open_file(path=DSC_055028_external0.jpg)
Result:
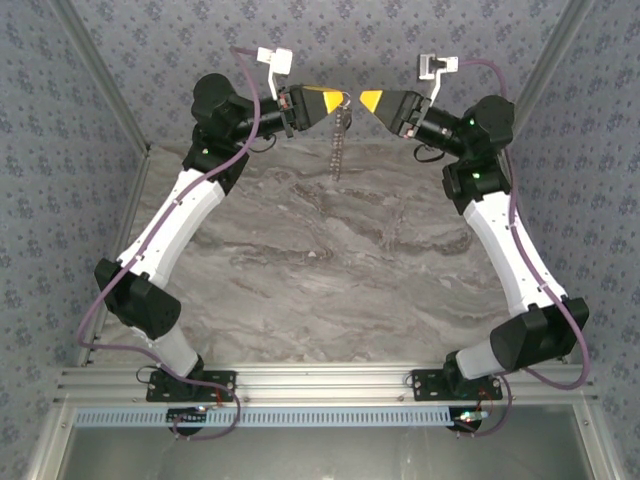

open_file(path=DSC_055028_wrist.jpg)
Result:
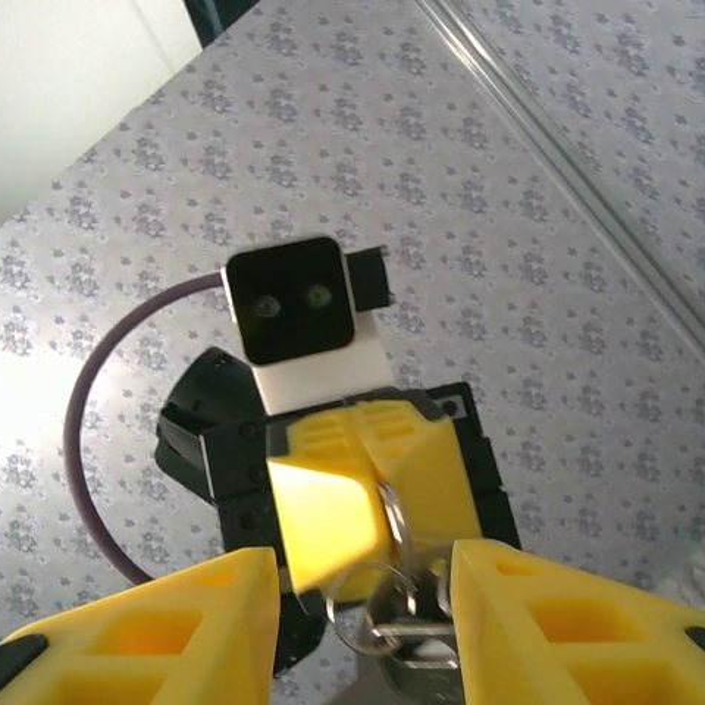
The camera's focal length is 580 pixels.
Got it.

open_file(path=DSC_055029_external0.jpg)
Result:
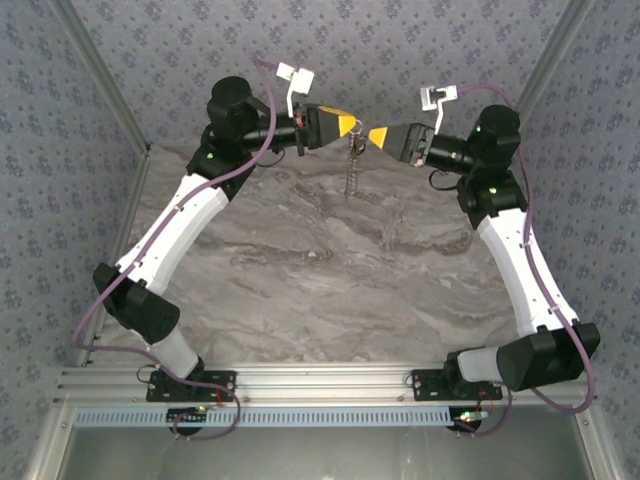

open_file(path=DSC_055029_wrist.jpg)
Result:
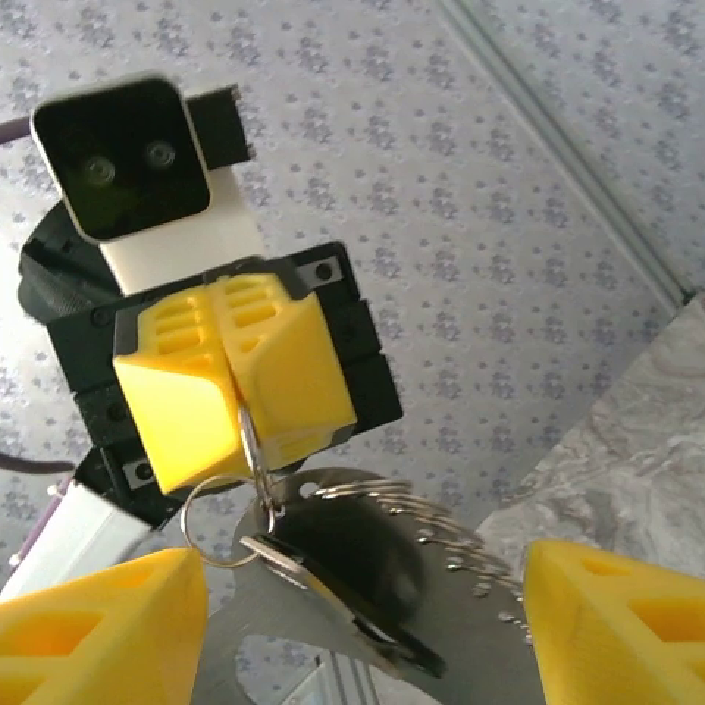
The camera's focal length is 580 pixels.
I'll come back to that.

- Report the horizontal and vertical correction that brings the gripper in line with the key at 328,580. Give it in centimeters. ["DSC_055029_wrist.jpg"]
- left: 0.7 cm; down: 2.0 cm
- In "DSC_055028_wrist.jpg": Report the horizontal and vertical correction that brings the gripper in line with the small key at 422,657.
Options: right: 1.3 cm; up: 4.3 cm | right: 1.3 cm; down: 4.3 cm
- right: 1.3 cm; down: 4.3 cm
